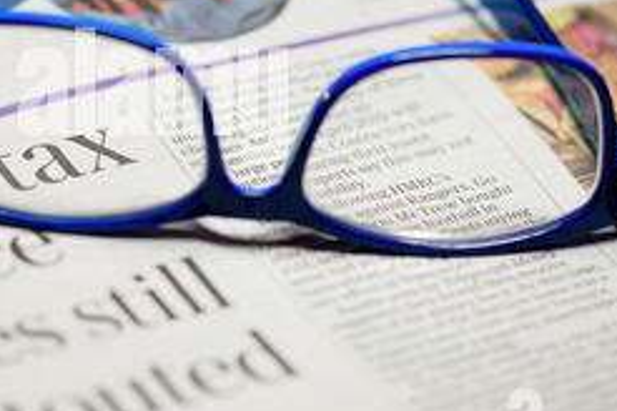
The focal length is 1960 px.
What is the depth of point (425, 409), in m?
0.323
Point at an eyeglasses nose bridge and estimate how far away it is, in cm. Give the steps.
Pixel: (254, 196)
Edges: (206, 196), (299, 199)
Apparent size = √((299 − 206)² + (199 − 196)²) = 93 px
Physical size ≈ 1.6 cm
Distance = focal length × physical size / apparent size = 1960 × 1.6 / 93 = 33.7 cm
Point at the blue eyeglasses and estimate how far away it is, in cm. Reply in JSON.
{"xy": [166, 141], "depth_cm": 36.3}
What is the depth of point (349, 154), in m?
0.364
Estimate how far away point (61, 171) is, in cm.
35.5
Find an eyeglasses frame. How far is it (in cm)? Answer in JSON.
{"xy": [219, 184], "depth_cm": 34.4}
